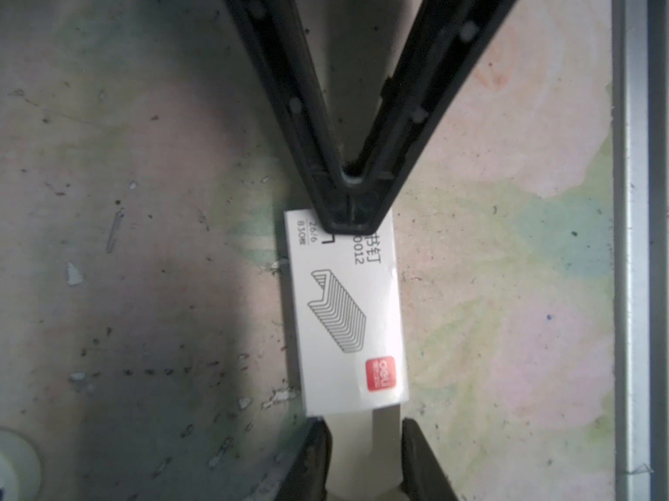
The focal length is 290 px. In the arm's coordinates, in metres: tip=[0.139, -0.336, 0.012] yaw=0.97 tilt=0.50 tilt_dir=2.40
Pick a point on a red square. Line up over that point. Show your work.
Red square: pixel (380, 367)
Where the gripper would land: (359, 433)
Gap right in the picture ≈ 0.004 m
Gap up in the picture ≈ 0.024 m
Picture right, in the arm's axes = (cos(yaw), sin(yaw)) = (cos(0.97), sin(0.97)) = (0.565, 0.825)
Picture up, in the arm's axes = (-sin(yaw), cos(yaw)) = (-0.825, 0.565)
Move = gap right × picture right + gap up × picture up = 0.004 × (0.565, 0.825) + 0.024 × (-0.825, 0.565) = (-0.018, 0.017) m
Goal = tip + move = (0.139, -0.336) + (-0.018, 0.017) = (0.121, -0.319) m
Length of the move = √((-0.018)² + 0.017²) = 0.025 m
Lined up before moving (within 0.02 m)? 0.025 ≥ 0.02, so no
